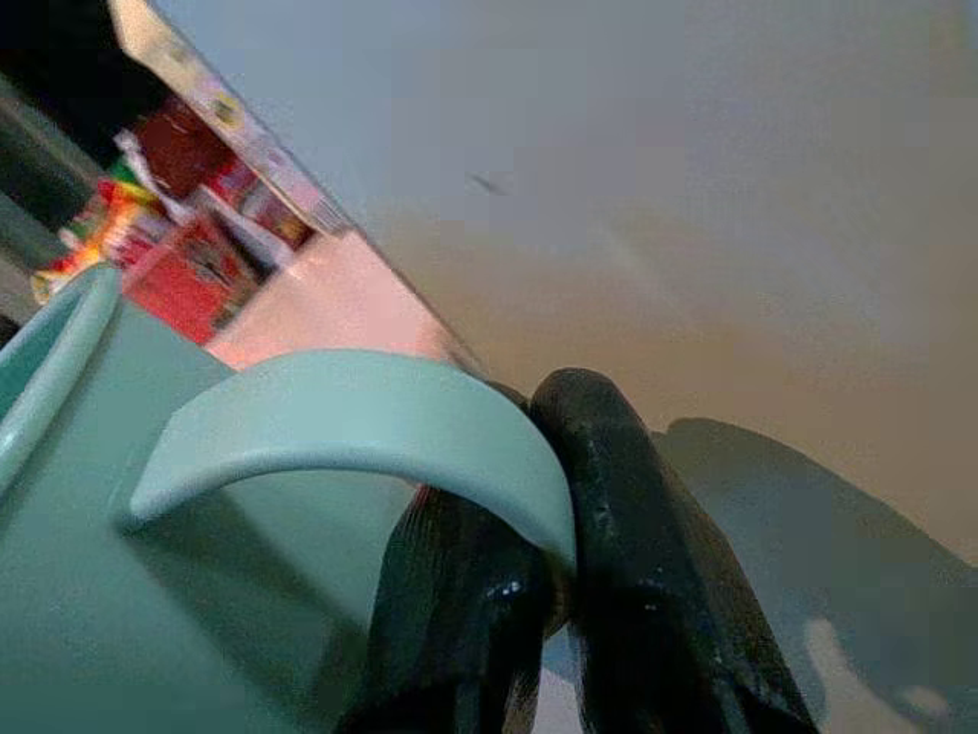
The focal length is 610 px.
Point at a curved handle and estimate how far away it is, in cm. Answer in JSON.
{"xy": [413, 419], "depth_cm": 6.1}
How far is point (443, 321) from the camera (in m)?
0.133
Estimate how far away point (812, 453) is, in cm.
13.1
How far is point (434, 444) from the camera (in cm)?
6.0
